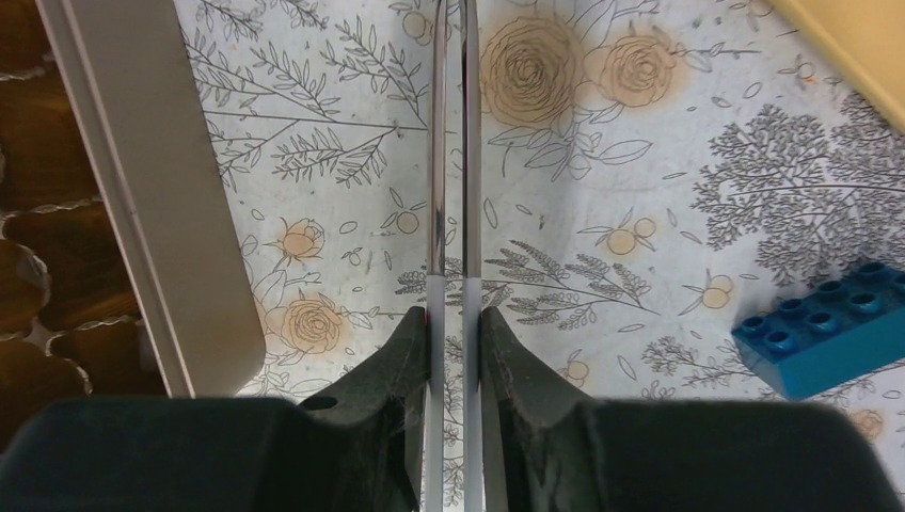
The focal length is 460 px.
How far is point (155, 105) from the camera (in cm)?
16.1
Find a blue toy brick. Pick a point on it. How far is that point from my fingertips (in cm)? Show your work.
Where the fingertips would meet: pixel (454, 318), depth ≈ 14.9 cm
Blue toy brick: pixel (830, 336), depth ≈ 16.5 cm
Ahead = object depth − fingertip depth = 16.5 − 14.9 = 1.6 cm
Right of the fingertips ≈ 13.6 cm
Down from the fingertips ≈ 0.9 cm
Straight-line distance = √(ahead² + right² + down²) = √(1.6² + 13.6² + 0.9²) = 13.7 cm
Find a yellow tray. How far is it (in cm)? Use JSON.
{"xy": [853, 27], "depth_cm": 16.6}
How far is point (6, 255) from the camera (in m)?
0.16
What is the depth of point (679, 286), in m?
0.20
